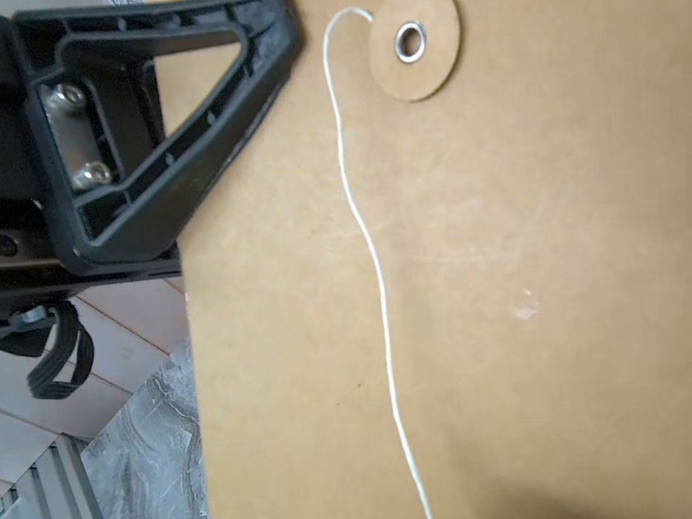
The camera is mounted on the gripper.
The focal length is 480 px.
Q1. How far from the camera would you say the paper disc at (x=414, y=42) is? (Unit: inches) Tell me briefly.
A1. From where the picture was taken, the paper disc at (x=414, y=42) is about 4.4 in away.

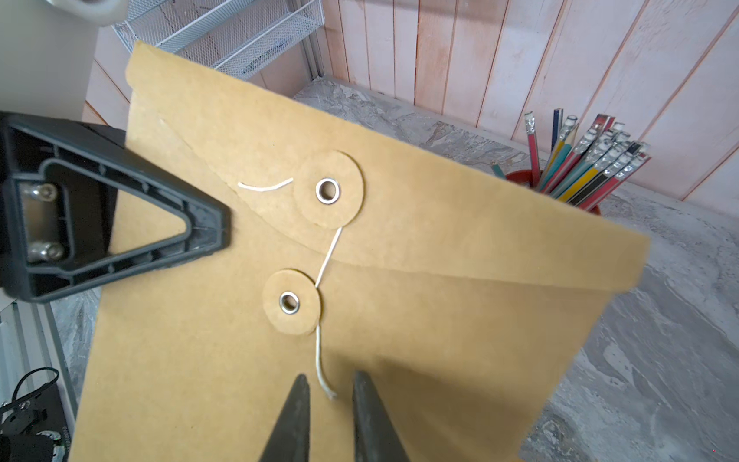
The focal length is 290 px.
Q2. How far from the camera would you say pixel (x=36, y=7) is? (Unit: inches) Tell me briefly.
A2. From where the picture was taken, pixel (x=36, y=7) is about 3.5 in away.

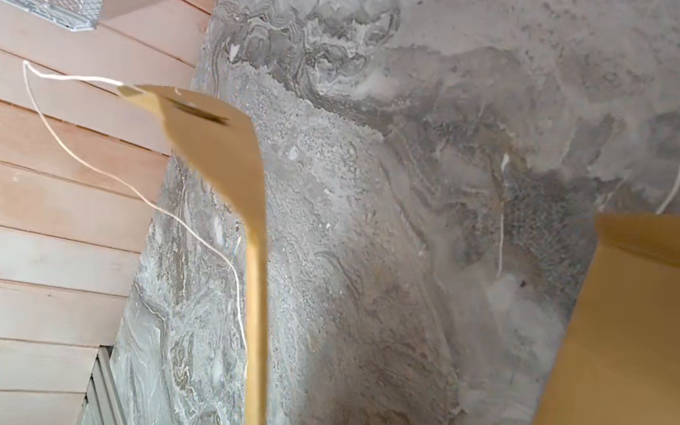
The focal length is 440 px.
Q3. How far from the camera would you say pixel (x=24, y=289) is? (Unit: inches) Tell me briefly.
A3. From where the picture was taken, pixel (x=24, y=289) is about 20.0 in away.

